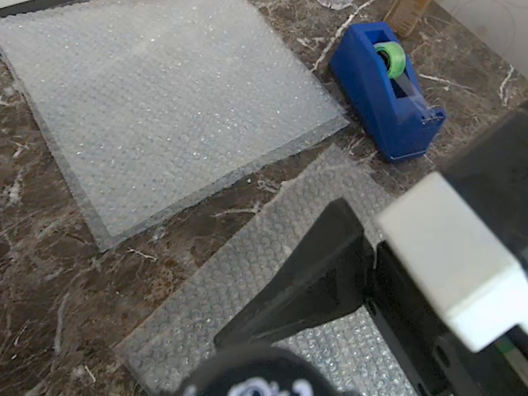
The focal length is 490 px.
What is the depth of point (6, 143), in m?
0.431
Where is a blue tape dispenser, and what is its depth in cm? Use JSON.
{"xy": [369, 64], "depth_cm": 55.3}
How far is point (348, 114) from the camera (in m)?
0.588
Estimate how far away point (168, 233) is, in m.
0.429
